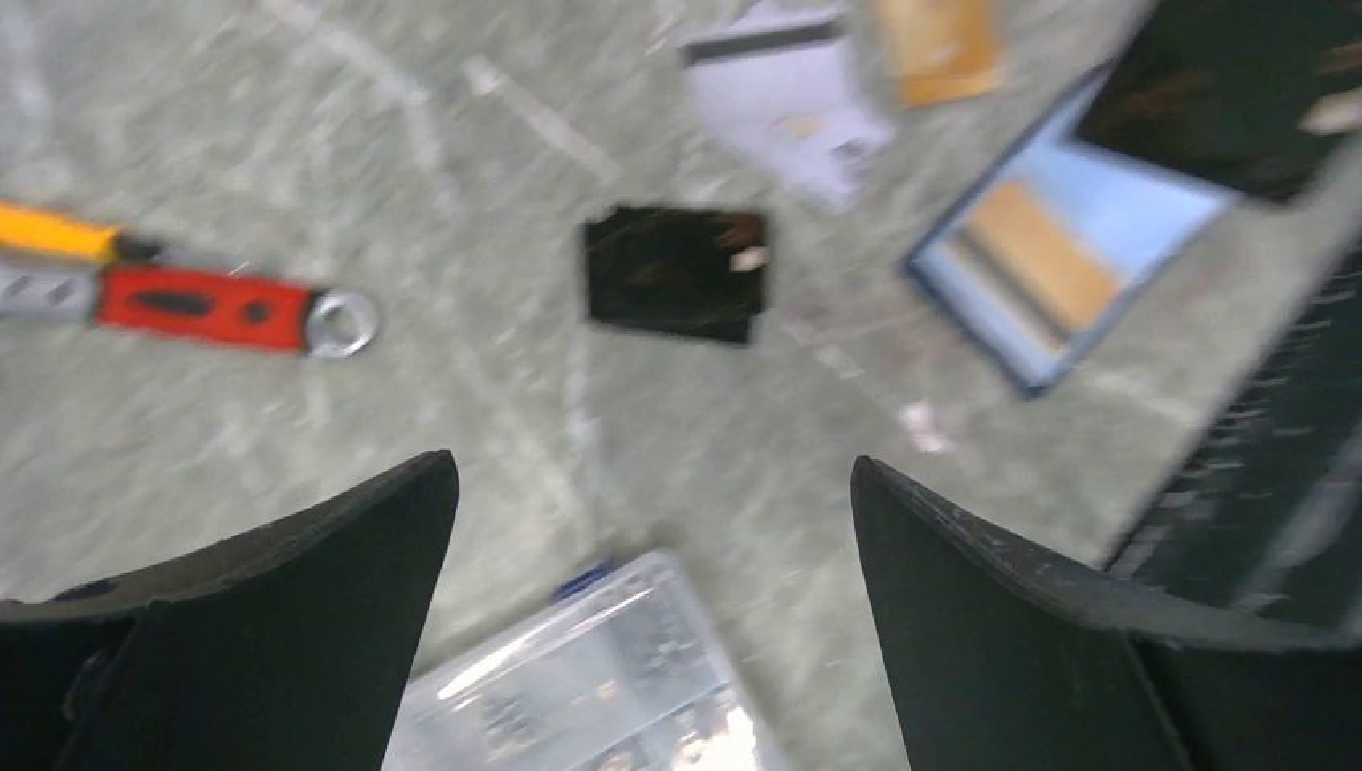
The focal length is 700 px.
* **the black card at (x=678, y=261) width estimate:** 65mm.
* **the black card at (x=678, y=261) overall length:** 94mm.
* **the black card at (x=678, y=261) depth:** 363mm.
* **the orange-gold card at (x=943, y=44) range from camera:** 374mm.
